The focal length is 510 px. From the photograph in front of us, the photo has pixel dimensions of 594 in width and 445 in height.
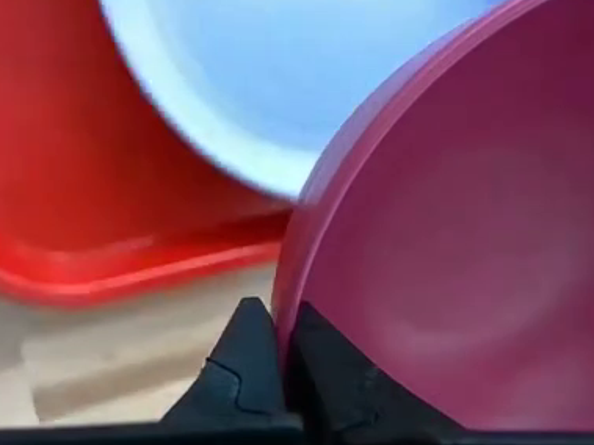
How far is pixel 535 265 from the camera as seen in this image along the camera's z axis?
6.03 inches

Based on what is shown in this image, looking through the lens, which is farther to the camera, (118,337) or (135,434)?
(118,337)

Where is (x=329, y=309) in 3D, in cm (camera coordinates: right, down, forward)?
(0.8, 2.1, 12.3)

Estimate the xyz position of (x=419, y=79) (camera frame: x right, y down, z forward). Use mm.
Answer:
(21, -25, 92)

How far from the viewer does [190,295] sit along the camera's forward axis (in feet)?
0.92

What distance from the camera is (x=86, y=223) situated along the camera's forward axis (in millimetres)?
246

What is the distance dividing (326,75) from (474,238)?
0.18 m

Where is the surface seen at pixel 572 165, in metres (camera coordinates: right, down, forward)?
(0.073, -0.015, 0.144)

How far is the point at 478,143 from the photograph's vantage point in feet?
0.43

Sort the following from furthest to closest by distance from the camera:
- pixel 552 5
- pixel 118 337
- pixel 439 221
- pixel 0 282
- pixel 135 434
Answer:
1. pixel 118 337
2. pixel 0 282
3. pixel 439 221
4. pixel 552 5
5. pixel 135 434

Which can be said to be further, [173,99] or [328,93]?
[328,93]

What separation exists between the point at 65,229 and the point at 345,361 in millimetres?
205

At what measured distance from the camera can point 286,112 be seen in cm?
28.5

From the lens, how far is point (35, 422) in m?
0.25

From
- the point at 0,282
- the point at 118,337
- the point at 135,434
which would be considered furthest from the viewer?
the point at 118,337

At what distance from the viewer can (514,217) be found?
147 millimetres

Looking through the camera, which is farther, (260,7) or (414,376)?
(260,7)

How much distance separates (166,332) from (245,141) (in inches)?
4.47

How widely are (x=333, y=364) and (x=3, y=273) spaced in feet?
0.64

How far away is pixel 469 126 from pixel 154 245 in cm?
18.2

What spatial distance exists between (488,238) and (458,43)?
0.227 ft

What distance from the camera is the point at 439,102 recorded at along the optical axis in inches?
4.67

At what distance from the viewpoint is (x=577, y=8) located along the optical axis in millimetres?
112
